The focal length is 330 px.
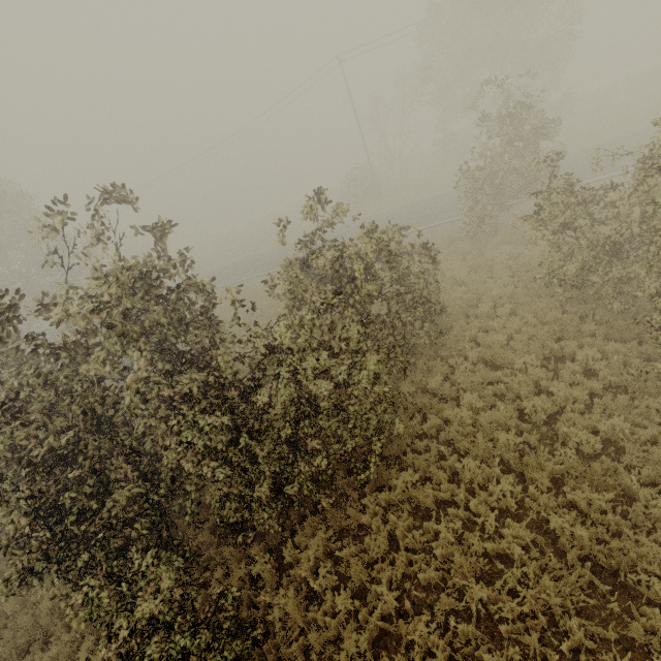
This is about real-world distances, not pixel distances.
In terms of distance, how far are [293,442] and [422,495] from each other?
288cm

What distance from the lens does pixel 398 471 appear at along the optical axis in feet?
23.9

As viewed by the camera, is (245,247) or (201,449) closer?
(201,449)

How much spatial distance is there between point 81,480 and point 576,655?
8572 millimetres

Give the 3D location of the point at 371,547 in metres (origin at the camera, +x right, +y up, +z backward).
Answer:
(0.78, -4.17, -6.34)

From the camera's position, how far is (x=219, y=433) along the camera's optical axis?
616 cm

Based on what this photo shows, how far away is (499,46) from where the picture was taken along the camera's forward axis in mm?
21641

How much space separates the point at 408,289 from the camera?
11.0 metres

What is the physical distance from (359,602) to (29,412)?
6.78 meters

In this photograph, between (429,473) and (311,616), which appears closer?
(311,616)

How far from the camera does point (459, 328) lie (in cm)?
1092

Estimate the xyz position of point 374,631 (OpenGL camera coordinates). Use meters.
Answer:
(0.72, -4.95, -5.43)

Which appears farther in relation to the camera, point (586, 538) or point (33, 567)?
point (33, 567)

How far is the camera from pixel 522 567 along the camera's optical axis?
5.49 meters

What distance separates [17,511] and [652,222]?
12951 mm

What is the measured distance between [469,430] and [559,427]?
1.74 metres

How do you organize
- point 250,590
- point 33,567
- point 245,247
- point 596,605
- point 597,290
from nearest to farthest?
1. point 596,605
2. point 33,567
3. point 250,590
4. point 597,290
5. point 245,247

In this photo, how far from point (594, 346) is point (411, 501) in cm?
617

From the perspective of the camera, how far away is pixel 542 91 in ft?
47.8

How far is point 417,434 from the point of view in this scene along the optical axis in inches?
334

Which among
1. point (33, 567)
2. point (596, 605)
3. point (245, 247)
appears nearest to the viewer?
point (596, 605)

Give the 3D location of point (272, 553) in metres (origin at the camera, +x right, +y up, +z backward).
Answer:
(-1.30, -4.96, -7.36)

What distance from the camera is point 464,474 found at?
6.96 m
